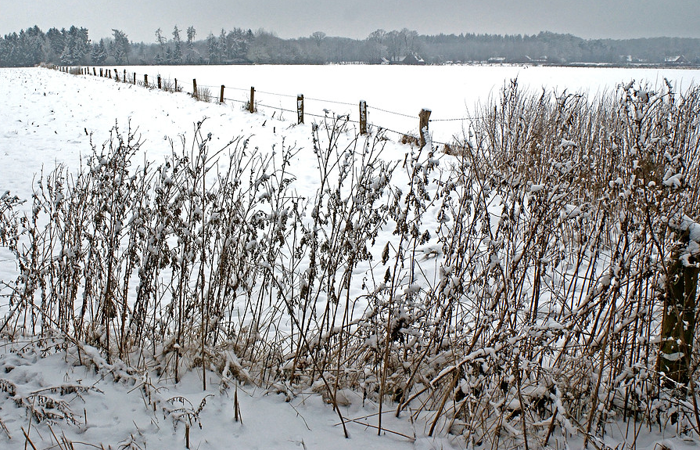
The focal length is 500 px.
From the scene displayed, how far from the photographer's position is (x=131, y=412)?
263 cm

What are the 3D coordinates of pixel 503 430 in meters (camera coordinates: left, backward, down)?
(-0.79, -2.59, 1.07)

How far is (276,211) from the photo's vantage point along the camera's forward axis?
2833mm

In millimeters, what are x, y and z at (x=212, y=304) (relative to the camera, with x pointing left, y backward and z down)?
(851, -3096, 493)

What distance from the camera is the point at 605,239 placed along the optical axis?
5889 millimetres

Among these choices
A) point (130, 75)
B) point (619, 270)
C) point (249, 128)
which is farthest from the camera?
point (130, 75)

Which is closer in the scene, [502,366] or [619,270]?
[619,270]

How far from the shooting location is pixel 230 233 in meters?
2.88

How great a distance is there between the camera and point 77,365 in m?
3.03

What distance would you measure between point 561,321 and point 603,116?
6.37 meters

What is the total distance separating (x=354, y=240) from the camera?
9.36 feet

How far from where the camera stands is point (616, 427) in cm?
262

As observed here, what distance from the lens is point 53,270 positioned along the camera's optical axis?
10.7 feet

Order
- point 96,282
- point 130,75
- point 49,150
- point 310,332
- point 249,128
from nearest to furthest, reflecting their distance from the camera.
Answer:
point 96,282 → point 310,332 → point 49,150 → point 249,128 → point 130,75

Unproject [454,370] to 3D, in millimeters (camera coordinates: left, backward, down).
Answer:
(-536, -2554, 744)

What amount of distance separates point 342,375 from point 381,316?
41 centimetres

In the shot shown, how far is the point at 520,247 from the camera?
16.9 ft

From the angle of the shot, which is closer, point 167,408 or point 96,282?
point 167,408

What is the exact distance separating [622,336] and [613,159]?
1.09 meters

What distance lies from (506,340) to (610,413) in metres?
0.75

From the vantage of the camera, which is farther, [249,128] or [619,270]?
[249,128]

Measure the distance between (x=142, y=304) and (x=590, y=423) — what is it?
8.57 ft

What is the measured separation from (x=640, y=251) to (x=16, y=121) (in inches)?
606
